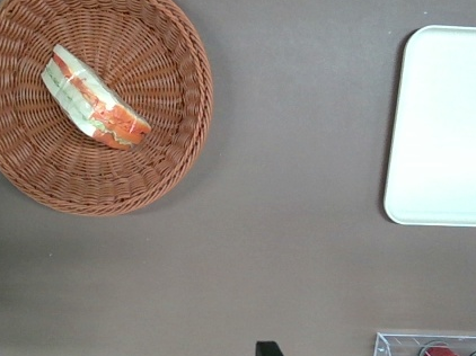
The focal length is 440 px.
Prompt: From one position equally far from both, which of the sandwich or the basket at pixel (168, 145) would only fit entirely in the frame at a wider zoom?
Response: the basket

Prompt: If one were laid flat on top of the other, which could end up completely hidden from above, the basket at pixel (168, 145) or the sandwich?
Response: the sandwich

